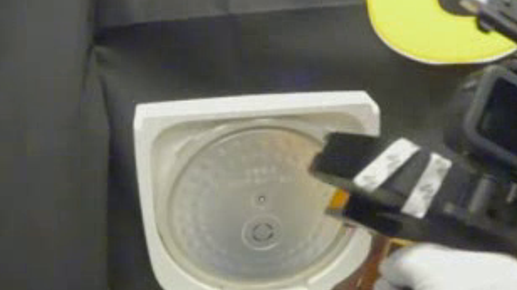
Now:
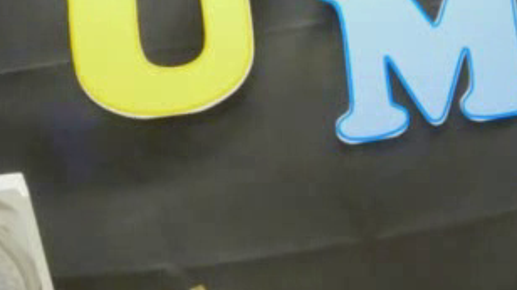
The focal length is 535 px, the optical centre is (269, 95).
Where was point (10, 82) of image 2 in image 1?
[296, 19]
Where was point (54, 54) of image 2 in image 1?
out of view
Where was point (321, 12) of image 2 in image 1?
out of view
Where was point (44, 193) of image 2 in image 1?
hidden
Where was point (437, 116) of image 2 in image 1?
out of view
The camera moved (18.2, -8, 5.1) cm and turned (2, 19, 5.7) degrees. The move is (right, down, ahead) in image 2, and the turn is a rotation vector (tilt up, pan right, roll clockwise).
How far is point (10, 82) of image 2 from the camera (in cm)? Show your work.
Same point in image 1: (296, 19)
Lens distortion: too large to triangulate
Estimated depth ≈ 86.5 cm
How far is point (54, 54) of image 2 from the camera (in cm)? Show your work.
Same point in image 1: out of view, so can't triangulate
Estimated depth ≈ 86.9 cm
